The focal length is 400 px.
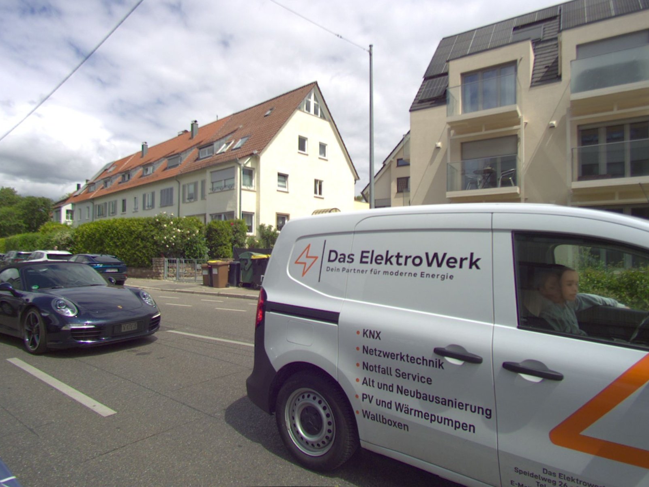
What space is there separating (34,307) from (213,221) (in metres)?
18.4

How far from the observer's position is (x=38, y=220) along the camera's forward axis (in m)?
45.6

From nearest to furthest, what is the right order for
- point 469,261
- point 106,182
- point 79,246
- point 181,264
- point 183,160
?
point 469,261
point 181,264
point 79,246
point 183,160
point 106,182

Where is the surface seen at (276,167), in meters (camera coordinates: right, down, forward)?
(-3.33, -5.09, 27.76)

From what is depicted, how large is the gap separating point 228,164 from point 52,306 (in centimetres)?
2190

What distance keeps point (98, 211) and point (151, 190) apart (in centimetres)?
1368

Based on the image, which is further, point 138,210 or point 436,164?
point 138,210

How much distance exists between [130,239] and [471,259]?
22.5 meters

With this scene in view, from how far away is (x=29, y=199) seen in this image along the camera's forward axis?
4609 centimetres

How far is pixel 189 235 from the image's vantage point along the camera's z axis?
21929 millimetres

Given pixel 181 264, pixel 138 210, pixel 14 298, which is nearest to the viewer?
pixel 14 298

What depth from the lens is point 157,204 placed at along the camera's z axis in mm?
35735

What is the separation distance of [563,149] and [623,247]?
14890 mm

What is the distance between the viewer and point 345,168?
3374cm

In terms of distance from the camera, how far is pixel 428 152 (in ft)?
56.6

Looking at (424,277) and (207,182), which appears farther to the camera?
(207,182)

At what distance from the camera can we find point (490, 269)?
2.23m

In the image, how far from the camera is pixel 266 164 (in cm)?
2704

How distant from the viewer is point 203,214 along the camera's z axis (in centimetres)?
3027

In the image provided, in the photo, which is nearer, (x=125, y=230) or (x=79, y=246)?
(x=125, y=230)

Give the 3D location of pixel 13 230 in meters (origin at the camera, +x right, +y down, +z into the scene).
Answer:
(-35.90, -1.44, 44.31)

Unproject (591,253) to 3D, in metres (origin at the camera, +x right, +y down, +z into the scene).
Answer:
(1.16, 0.04, 1.85)

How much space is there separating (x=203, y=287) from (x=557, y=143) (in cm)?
1442
